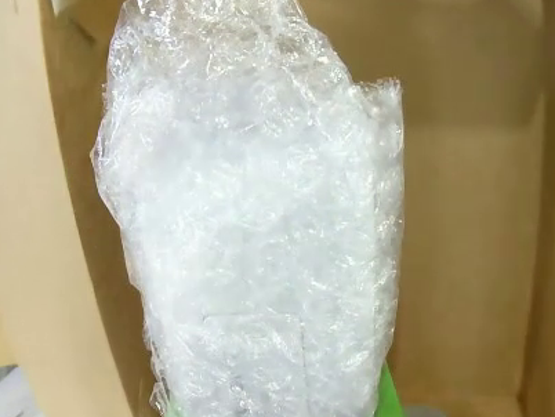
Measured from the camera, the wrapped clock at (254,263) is 93 mm away.
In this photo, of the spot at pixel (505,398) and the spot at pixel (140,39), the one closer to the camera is the spot at pixel (140,39).
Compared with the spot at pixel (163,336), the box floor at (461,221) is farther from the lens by 122 mm.
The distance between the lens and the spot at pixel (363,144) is 85 mm.
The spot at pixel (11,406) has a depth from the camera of 1288 mm.
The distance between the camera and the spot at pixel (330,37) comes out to 214 mm.
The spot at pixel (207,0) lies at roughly 84 mm from the camera.
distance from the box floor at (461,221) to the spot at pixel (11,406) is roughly 1508 mm
